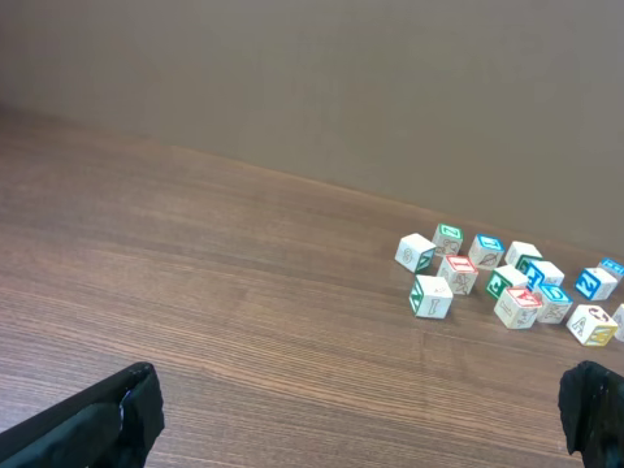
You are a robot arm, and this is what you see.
Input: When the white wooden cube @ (415, 251) is moved to the cat cube @ (592, 325), does it go right or left in the photo?
Options: right | left
Output: right
Input: Toward the cat cube @ (592, 325) in the image: is the white wooden cube @ (415, 251) moved up or down?
Options: up | down
Output: down
